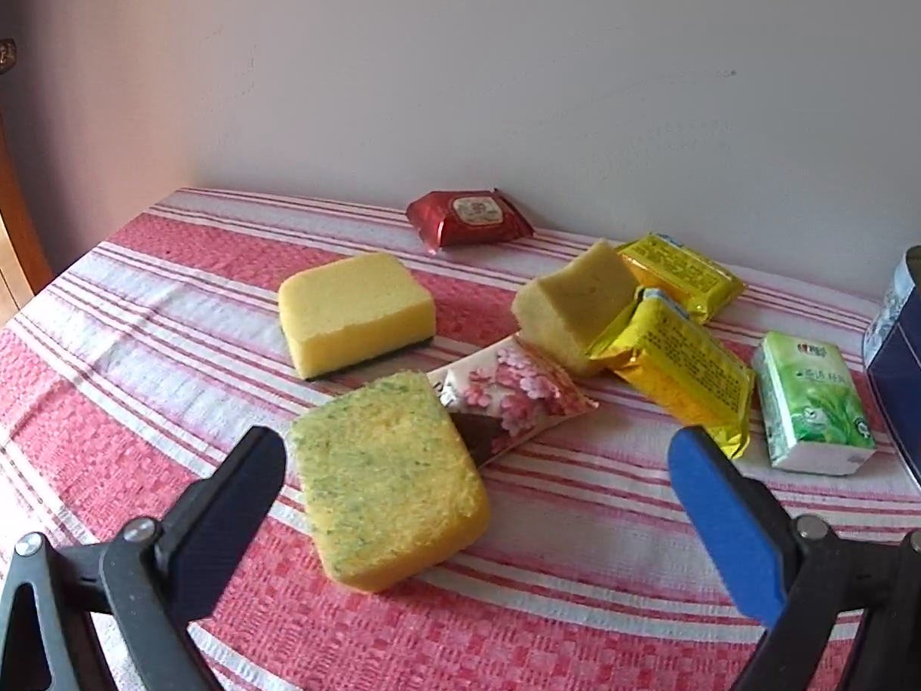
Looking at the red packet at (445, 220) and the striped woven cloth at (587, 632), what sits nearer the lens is the striped woven cloth.
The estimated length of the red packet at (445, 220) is 7 centimetres.
